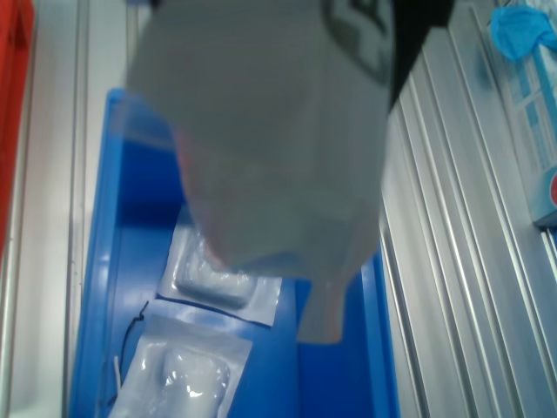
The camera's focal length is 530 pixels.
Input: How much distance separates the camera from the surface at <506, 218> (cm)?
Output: About 49.1 centimeters.
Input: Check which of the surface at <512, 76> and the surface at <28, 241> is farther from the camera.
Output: The surface at <512, 76>.
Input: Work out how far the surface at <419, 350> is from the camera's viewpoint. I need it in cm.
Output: About 41.3 centimeters.
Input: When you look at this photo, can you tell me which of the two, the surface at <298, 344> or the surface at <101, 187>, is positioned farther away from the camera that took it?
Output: The surface at <298, 344>.
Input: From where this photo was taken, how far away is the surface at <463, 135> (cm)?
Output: About 51.7 centimeters.
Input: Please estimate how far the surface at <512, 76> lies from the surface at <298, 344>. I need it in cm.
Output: About 36.2 centimeters.
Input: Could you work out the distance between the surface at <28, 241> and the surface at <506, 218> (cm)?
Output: About 39.9 centimeters.
